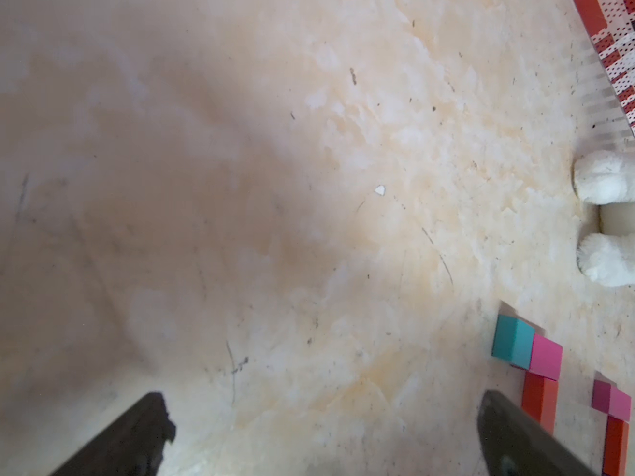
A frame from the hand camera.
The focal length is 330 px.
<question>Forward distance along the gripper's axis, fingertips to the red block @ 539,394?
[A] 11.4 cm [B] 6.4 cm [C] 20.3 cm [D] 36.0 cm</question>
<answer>[A] 11.4 cm</answer>
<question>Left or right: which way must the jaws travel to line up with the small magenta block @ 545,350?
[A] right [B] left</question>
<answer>[A] right</answer>
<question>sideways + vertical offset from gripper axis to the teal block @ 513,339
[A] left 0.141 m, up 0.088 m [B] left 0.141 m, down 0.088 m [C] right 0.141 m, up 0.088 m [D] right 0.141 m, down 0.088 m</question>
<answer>[D] right 0.141 m, down 0.088 m</answer>
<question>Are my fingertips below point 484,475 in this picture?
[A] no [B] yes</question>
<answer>[A] no</answer>
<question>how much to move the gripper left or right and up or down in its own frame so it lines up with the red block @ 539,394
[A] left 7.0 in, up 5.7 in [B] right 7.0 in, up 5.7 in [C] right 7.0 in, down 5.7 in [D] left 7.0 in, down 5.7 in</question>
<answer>[C] right 7.0 in, down 5.7 in</answer>
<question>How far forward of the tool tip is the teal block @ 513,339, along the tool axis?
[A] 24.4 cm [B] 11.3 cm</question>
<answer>[B] 11.3 cm</answer>
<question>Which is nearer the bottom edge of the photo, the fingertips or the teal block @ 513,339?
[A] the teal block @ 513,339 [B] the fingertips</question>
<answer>[B] the fingertips</answer>
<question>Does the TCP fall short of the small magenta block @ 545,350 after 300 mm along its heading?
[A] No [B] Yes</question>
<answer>[A] No</answer>
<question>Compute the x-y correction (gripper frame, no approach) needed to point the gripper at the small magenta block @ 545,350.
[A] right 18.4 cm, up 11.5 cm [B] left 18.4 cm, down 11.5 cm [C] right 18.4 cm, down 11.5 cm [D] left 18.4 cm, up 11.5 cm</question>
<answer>[C] right 18.4 cm, down 11.5 cm</answer>
